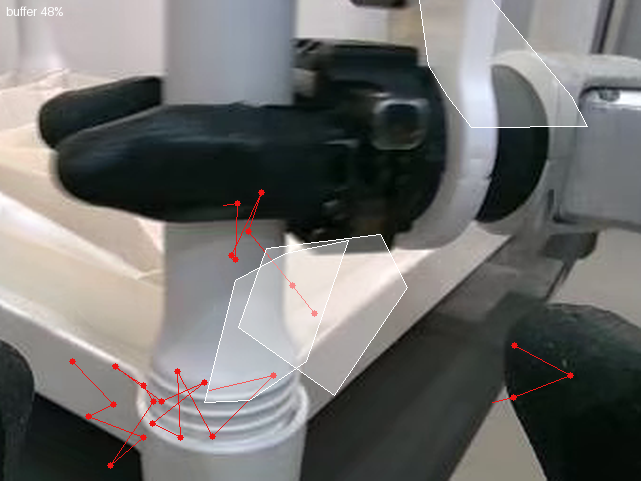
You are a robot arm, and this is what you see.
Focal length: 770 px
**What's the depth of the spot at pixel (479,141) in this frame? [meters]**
Approximately 0.212 metres

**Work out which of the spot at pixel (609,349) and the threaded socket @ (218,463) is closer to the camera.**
The spot at pixel (609,349)

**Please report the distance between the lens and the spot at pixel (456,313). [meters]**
Approximately 0.407 metres

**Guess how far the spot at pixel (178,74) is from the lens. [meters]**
Approximately 0.192 metres

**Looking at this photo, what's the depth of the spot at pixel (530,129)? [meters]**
Approximately 0.243 metres

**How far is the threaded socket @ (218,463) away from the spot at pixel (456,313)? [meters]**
Approximately 0.205 metres

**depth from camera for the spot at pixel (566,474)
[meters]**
Approximately 0.088 metres

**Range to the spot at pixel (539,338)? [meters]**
Approximately 0.099 metres

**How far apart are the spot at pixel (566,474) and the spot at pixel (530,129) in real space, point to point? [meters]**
Approximately 0.170 metres

